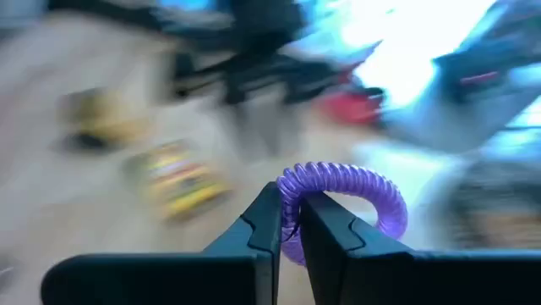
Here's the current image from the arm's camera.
1. In terms of distance to the camera, which is greater: the spot at pixel (x=90, y=191) or the spot at pixel (x=224, y=81)?
The spot at pixel (x=90, y=191).
2. Compute the depth of the spot at pixel (x=283, y=267) in camera coordinates.
0.321 m.
3. Along the viewing direction, how far away is the spot at pixel (x=139, y=47)?
0.531 m.
